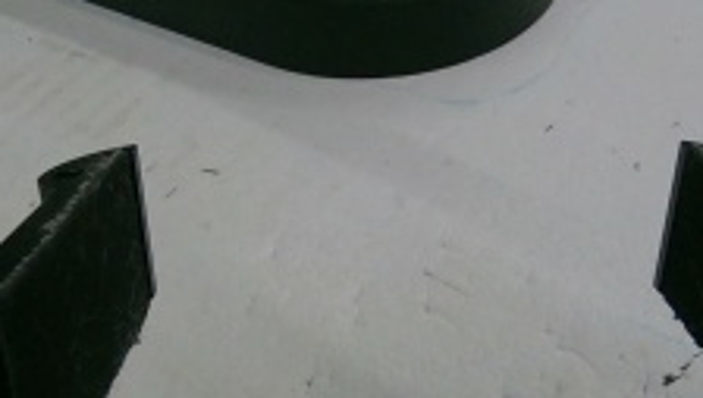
The distance between the lens and the spot at pixel [359, 280] is 179 mm.
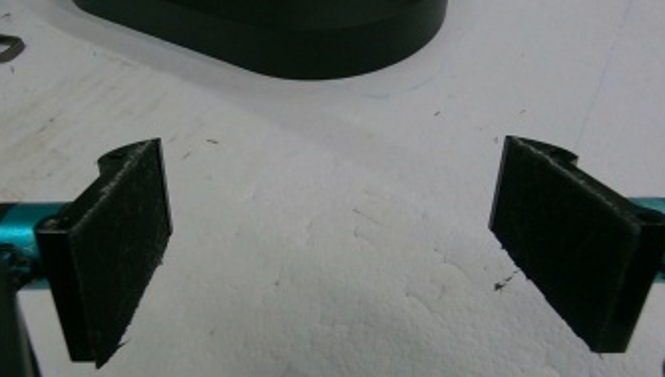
The distance between the lens and the spot at pixel [419, 236] is 165 mm.
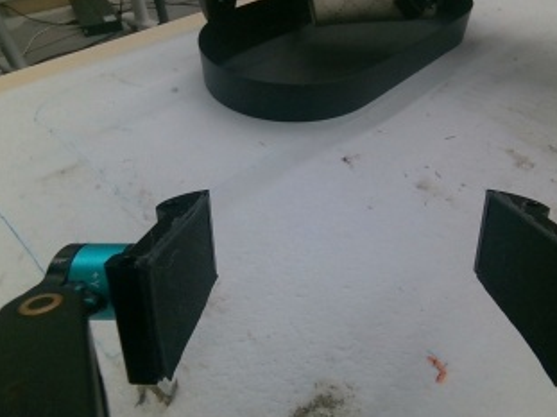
The distance between the lens and the spot at pixel [400, 342] is 164 mm.
